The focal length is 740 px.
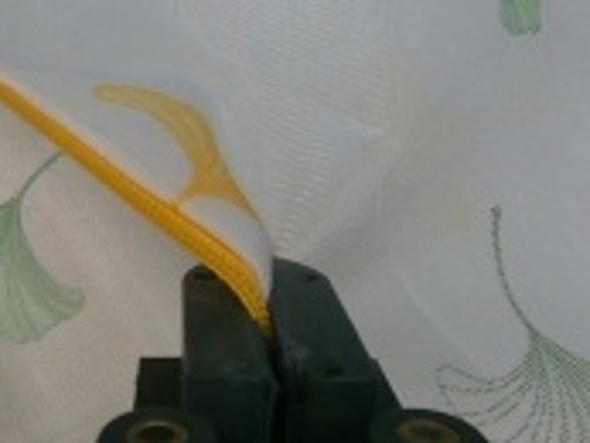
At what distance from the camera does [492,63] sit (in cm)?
23.0

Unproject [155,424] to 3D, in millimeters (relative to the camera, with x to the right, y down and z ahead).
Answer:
(-14, 21, 73)

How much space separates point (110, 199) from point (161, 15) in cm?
5.7

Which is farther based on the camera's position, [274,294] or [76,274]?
[76,274]

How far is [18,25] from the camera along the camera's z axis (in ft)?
0.61

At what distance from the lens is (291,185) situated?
0.20 m

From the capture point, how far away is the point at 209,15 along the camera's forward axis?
0.21 meters

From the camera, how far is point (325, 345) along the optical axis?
0.09 metres

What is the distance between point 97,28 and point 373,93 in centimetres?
7.7

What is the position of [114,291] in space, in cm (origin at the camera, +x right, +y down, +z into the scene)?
(-4.3, 1.6, 17.0)

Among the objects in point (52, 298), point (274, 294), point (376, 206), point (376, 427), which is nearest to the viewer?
point (376, 427)

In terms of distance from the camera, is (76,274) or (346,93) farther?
(346,93)

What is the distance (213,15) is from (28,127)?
6.3 cm

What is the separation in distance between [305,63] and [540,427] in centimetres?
11.3

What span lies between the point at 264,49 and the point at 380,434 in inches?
6.08

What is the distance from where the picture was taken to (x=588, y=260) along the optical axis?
0.21 metres

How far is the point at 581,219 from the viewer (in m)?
0.21

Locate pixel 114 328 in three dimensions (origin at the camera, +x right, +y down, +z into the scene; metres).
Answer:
(-0.042, 0.025, 0.167)

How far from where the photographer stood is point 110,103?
184 mm

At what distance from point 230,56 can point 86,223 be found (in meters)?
0.07

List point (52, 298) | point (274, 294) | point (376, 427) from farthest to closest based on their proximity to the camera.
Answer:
point (52, 298)
point (274, 294)
point (376, 427)

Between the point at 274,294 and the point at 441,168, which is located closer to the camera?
the point at 274,294

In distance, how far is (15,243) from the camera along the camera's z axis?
0.17 m
